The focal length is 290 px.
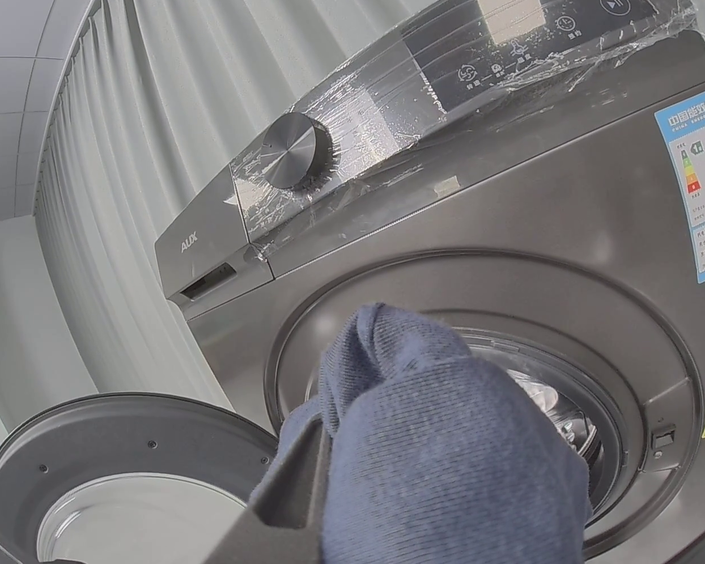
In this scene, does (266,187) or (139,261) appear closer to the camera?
(266,187)

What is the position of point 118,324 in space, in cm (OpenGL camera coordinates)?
(-163.3, -32.4, -171.0)

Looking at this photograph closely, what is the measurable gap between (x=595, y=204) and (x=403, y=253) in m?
0.129

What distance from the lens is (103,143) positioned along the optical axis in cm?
123.2

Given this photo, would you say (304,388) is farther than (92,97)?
No

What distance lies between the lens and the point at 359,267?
0.746 feet

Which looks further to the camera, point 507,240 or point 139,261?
point 139,261

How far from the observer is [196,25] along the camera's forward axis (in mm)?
800

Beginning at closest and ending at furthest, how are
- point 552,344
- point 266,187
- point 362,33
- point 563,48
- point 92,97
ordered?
1. point 563,48
2. point 552,344
3. point 266,187
4. point 362,33
5. point 92,97

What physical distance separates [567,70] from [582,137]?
1.55 inches

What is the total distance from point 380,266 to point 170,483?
1.053ft

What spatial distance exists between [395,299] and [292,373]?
0.160 meters

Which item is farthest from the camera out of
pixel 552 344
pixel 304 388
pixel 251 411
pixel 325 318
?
pixel 251 411

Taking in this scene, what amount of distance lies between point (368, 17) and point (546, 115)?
2.286 ft

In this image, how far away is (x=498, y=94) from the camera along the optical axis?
138 mm

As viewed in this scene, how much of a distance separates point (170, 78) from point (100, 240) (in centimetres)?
122.6

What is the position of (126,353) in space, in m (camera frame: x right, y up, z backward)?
(-1.637, -0.548, -1.786)

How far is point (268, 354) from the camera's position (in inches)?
12.50

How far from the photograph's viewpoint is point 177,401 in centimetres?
29.0

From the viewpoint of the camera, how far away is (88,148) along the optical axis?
1.331m

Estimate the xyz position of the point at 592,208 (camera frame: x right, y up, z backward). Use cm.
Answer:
(14.4, 4.1, -14.3)

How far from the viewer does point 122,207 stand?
127.6 centimetres

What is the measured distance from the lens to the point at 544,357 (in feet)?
0.623
